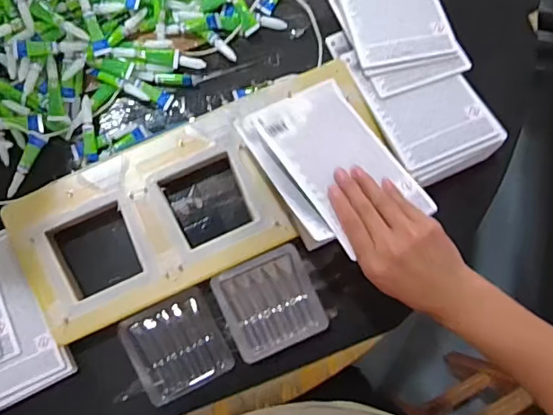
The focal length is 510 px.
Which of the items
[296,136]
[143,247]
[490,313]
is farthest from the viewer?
[143,247]

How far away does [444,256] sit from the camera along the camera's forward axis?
0.44 m

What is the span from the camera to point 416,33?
2.036 feet

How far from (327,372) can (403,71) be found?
36.4 centimetres

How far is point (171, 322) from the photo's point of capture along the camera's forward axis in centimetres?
57.6

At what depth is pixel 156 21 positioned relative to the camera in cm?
60.0

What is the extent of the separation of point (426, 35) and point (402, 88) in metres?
0.07

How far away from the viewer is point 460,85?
2.001ft

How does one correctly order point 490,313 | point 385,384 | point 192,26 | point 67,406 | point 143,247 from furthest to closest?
point 385,384 > point 67,406 > point 192,26 > point 143,247 > point 490,313

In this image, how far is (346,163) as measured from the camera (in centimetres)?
49.9

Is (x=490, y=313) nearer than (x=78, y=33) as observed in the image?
Yes

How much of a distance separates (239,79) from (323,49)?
0.11 meters

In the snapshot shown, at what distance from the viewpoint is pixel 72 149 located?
0.59 m

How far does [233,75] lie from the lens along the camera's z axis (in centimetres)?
62.5

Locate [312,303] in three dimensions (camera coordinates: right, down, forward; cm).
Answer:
(4.0, 10.7, 57.3)

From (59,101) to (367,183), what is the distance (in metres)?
0.36

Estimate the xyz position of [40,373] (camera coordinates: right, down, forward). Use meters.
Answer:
(-0.260, 0.183, 0.536)

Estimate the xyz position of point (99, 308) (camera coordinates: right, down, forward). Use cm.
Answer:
(-19.5, 11.1, 54.0)

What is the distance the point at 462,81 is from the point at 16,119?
0.53 meters

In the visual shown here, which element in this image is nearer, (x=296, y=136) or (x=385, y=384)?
(x=296, y=136)

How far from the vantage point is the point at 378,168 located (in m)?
0.51

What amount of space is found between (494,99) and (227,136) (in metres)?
0.37

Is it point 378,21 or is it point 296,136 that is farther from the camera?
point 378,21
